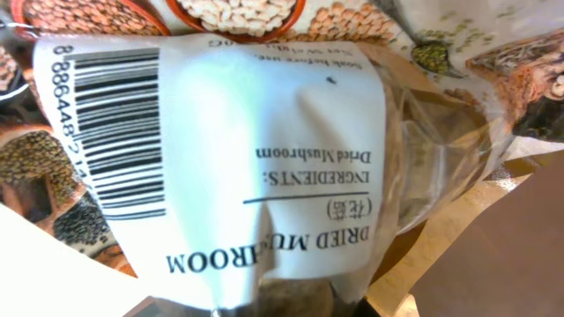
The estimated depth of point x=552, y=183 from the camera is 329 mm.
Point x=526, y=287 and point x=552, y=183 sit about 123 mm from each other.
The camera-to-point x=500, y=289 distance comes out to 331 mm.
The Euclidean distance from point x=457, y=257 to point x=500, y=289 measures 51 mm.
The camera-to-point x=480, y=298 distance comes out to 339 mm.
